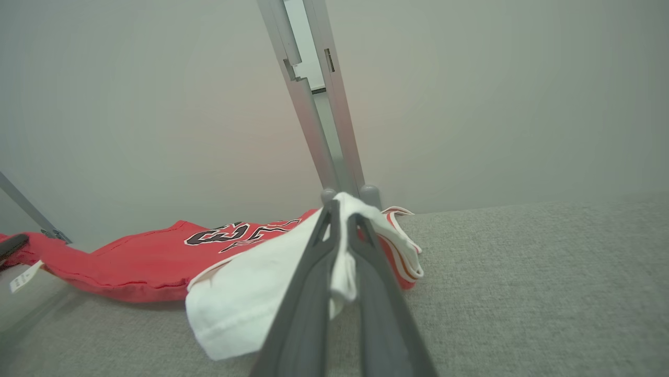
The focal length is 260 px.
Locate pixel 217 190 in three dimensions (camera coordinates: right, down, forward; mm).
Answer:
(-278, 8, 615)

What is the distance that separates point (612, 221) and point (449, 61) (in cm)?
30.0

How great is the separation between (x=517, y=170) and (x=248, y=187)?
0.55m

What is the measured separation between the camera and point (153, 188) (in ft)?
2.12

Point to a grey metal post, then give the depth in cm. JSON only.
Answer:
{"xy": [340, 104], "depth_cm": 45.6}

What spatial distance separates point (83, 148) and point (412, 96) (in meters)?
0.77

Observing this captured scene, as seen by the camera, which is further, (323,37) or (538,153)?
(538,153)

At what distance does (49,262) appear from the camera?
0.23 metres

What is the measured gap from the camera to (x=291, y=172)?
0.55 meters

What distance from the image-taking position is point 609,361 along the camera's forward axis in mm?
111

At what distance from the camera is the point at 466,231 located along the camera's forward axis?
8.25 inches

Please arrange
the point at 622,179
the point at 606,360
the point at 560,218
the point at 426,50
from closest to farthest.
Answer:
1. the point at 606,360
2. the point at 560,218
3. the point at 426,50
4. the point at 622,179

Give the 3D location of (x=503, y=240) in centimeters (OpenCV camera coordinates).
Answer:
(12.7, 4.0, 19.2)

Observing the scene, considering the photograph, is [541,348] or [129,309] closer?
[541,348]

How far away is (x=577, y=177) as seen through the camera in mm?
450

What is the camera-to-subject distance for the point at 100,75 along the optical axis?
499 millimetres

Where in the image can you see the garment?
[130, 262]

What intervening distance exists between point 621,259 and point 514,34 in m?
0.34

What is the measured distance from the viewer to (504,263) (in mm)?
173
